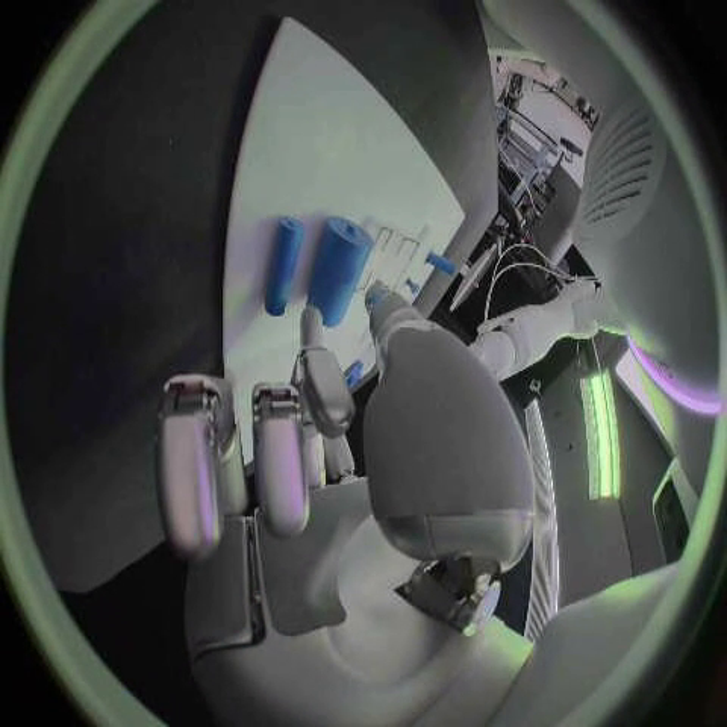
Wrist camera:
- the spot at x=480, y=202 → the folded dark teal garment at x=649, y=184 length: Can't see any folded dark teal garment
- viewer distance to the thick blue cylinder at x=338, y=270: 124 mm
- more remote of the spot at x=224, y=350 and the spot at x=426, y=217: The spot at x=426, y=217
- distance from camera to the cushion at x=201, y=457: Cushion not found
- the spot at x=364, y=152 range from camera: 104 mm
